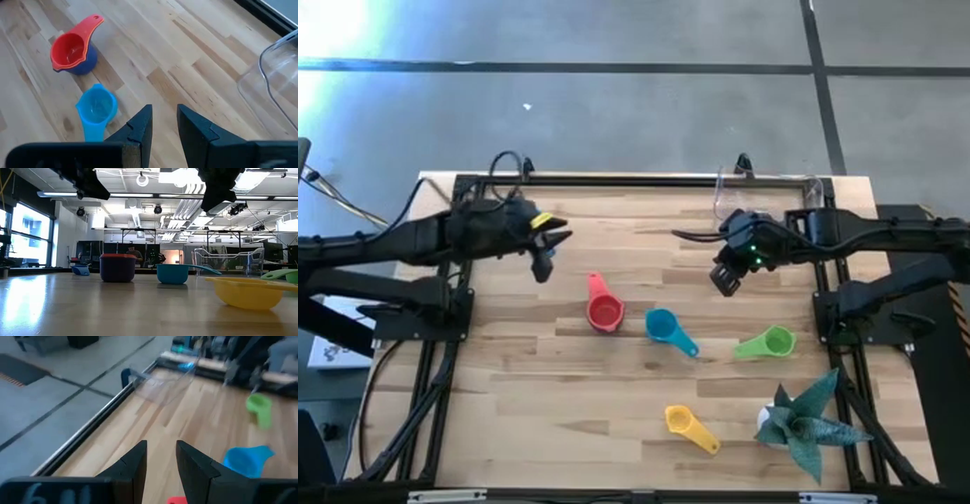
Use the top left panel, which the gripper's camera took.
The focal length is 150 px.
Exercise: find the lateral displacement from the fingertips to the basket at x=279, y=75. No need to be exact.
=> 24 cm right
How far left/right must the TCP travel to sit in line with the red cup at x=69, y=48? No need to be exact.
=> 19 cm left
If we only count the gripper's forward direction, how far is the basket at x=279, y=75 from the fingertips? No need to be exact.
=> 19 cm
